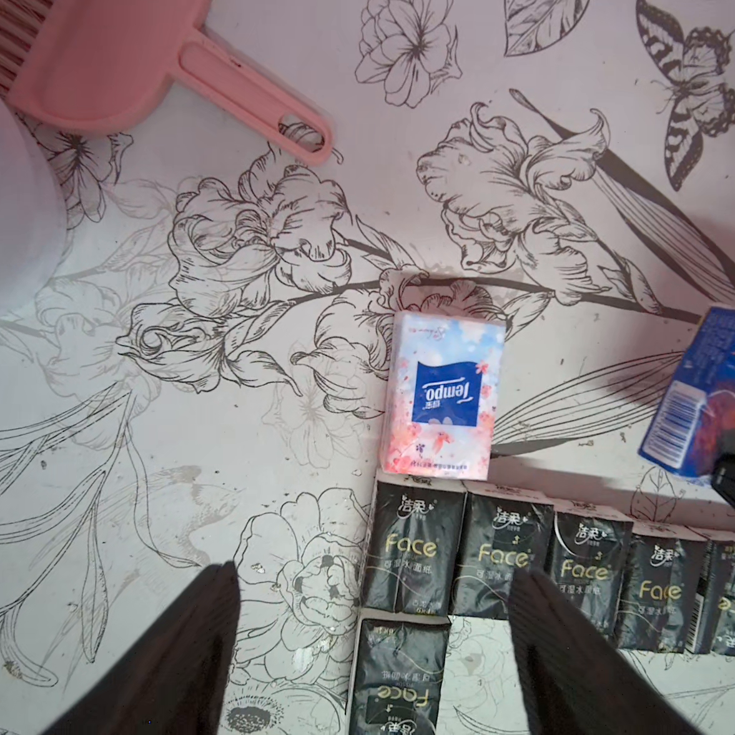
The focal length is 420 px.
**What width must the gripper clear to close on the white-blue Tempo packet (cm)?**
5.3 cm

**Tell me how far it is between the white-blue Tempo packet located at (441, 400) and the pink brush located at (133, 64). (Unit: cm)**
20.5 cm

